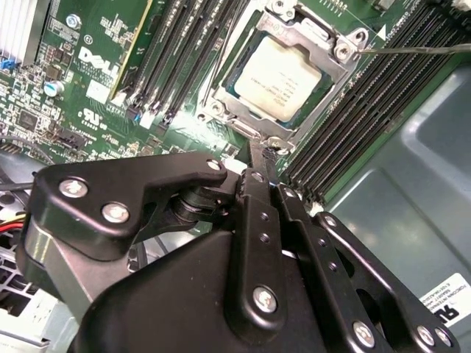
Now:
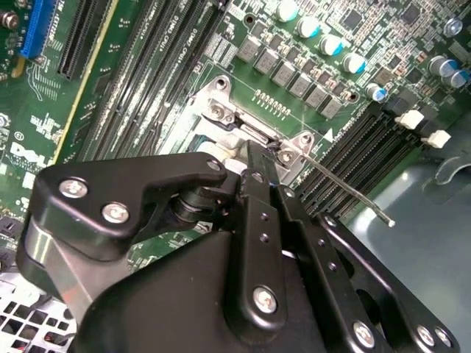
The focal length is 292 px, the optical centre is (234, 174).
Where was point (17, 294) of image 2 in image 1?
hidden
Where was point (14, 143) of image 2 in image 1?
[82, 48]
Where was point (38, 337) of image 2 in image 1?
hidden
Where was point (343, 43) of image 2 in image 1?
out of view
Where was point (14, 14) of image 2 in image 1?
out of view
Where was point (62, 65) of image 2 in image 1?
out of view
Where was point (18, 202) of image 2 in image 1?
[80, 114]
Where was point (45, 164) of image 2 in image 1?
[110, 70]
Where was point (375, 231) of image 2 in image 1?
[425, 132]
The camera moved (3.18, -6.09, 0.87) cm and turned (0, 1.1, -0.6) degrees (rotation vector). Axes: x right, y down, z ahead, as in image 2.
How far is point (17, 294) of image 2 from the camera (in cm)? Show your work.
Match in image 1: hidden, so can't triangulate
Depth by eye ≈ 24.8 cm
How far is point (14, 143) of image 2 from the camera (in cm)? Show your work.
Match in image 1: (82, 48)
Lens distortion: small
With the camera's turn undone = (82, 48) rotated by (0, -1.1, 0.6) degrees = (76, 45)
Disparity in y = 45 - 143 = -98 px
Pixels from centre = 45 - 174 = -129 px
Depth = (focal length × move down - pixels from centre × move ahead) / disparity = (292 × (-6.09) - (-129) × 0.87) / (-98) = (-1778.28 - (-112.23)) / (-98) = -1666.05 / (-98) = 17.0 cm
